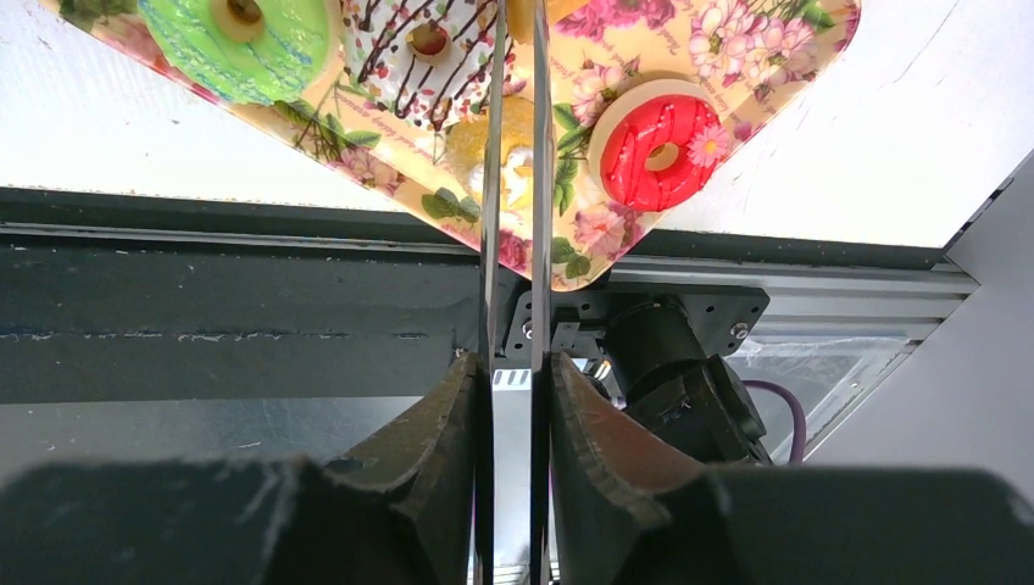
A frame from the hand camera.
Would a gripper starting at the right edge of the image have more or less risk of hitting the green donut @ (260, 72) than one at the left edge?
a. more b. less
b
Would it be a mistake to describe the green donut @ (260, 72) as being to the right of the red donut @ (659, 145) in this photo?
a. no b. yes
b
